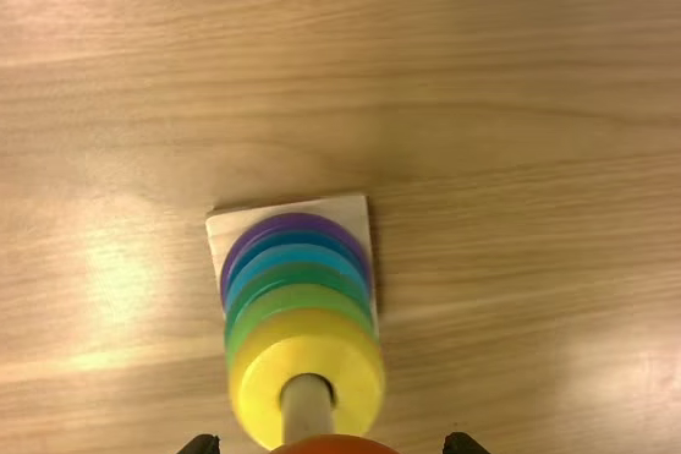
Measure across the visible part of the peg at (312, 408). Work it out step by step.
Actual span ≈ 1.4 cm
Opposite edges: (282, 410), (333, 407)
Span in the image = √((333 − 282)² + (410 − 407)²) = 51 px
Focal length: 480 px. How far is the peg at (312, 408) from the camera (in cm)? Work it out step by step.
Depth = focal length × actual span ÷ span in the image = 480 × 1.4 ÷ 51 = 13.2 cm
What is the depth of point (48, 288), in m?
0.267
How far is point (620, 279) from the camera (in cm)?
30.0
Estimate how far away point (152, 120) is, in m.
0.245
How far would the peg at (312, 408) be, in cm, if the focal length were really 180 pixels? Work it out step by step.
Depth = focal length × actual span ÷ span in the image = 180 × 1.4 ÷ 51 = 4.9 cm
